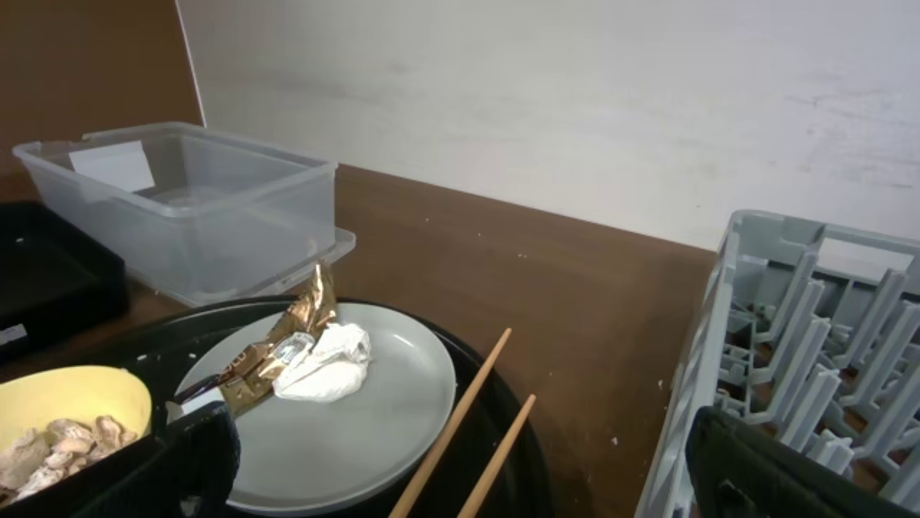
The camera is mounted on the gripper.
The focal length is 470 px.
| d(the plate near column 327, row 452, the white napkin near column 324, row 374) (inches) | 2 |
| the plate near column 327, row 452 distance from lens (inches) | 11 |
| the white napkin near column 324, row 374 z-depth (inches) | 12 |
